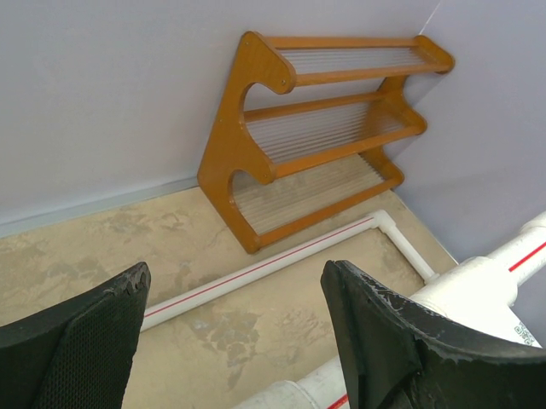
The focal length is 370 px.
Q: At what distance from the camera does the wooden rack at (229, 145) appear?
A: Approximately 23.0 in.
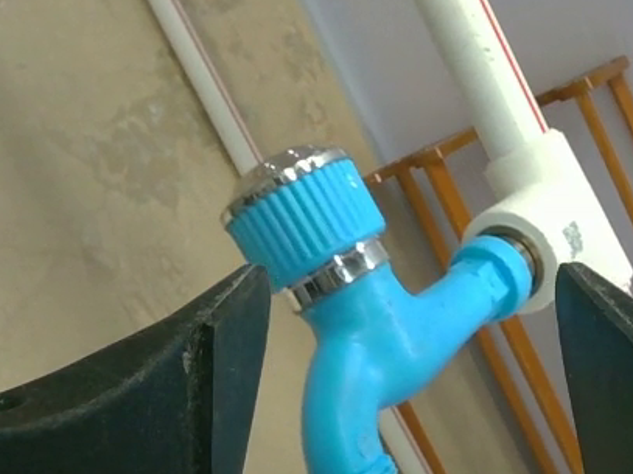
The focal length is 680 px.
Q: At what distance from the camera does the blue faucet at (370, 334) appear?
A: Approximately 6.8 in.
